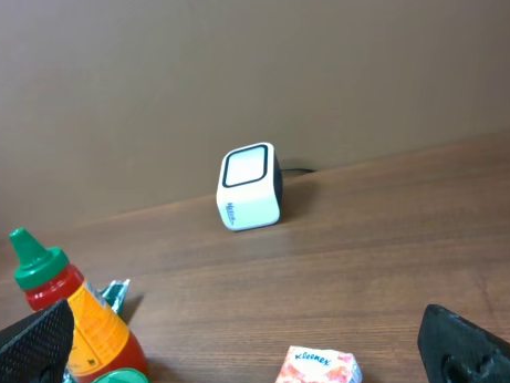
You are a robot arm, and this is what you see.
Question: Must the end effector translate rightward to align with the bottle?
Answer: no

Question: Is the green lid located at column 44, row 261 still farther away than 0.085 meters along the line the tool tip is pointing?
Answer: yes

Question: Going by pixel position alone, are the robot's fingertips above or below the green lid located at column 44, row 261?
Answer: below

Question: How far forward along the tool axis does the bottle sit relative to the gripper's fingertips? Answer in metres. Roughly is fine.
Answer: about 0.15 meters

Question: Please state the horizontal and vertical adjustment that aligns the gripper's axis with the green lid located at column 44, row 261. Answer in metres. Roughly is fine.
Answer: left: 0.16 meters / down: 0.10 meters

